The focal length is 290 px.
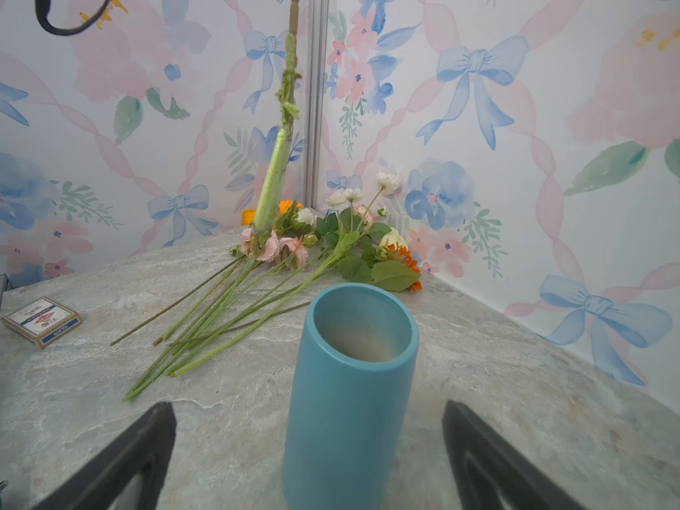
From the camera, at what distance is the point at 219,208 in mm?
731

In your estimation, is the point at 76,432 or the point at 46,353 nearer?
the point at 76,432

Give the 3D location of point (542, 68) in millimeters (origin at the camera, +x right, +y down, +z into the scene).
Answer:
(296, -259, 461)

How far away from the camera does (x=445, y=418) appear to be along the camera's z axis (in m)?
0.09

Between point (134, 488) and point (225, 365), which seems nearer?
point (134, 488)

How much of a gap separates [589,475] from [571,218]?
12.59 inches

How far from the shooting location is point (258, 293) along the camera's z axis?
526 millimetres

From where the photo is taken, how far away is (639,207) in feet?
1.41

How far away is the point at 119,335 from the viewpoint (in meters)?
0.41

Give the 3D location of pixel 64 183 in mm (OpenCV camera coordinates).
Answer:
(-523, -127, 488)

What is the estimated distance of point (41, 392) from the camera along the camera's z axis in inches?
12.59

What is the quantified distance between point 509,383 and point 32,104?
84.7 centimetres

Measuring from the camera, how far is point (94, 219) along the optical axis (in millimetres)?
543

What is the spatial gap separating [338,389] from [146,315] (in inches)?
16.82

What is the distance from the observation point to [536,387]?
17.15 inches

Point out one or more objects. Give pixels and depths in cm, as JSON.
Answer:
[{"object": "blue vase", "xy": [346, 398], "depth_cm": 16.5}]

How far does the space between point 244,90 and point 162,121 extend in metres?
0.20

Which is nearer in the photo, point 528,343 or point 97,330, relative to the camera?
point 97,330
